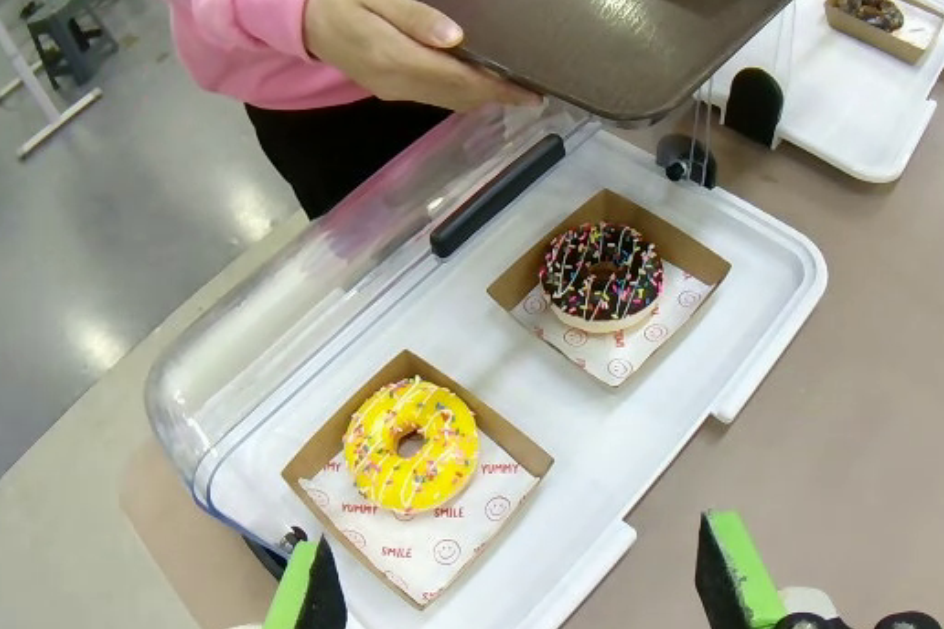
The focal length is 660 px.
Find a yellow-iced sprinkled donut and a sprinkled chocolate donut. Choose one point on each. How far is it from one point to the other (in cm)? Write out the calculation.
Yellow-iced sprinkled donut: pixel (419, 483), depth ~ 42.2 cm
Sprinkled chocolate donut: pixel (599, 273), depth ~ 48.5 cm
Difference in the image plane ~ 19.0 cm
Depth difference = 48.5 - 42.2 = 6.3 cm
Total distance = sqrt(difference in the image plane**2 + depth difference**2) = sqrt(19.0**2 + 6.3**2) = 20.0 cm
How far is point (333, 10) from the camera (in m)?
0.371
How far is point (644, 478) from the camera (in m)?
0.427
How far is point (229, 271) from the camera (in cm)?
179.7
